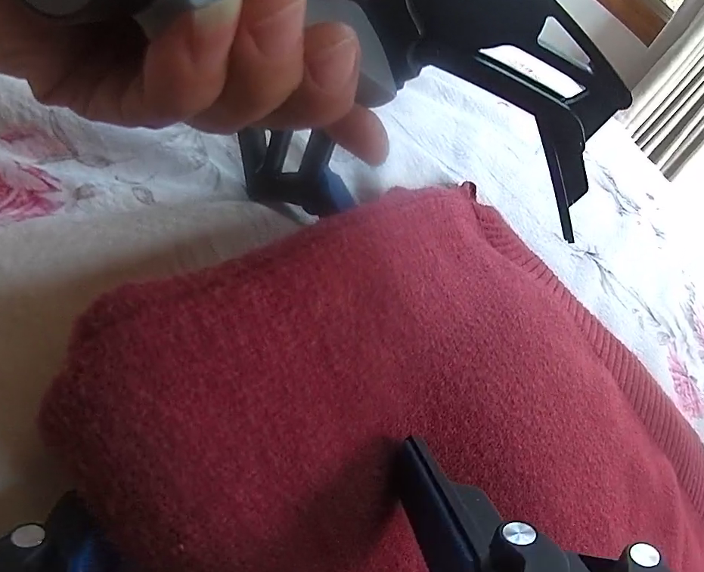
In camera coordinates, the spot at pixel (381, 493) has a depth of 0.111 m.
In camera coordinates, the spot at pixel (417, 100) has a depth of 0.414 m.
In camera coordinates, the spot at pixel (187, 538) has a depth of 0.077 m.
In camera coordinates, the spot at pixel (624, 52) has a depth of 1.340 m.
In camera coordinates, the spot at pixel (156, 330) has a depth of 0.100 m.
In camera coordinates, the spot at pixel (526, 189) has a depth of 0.422 m.
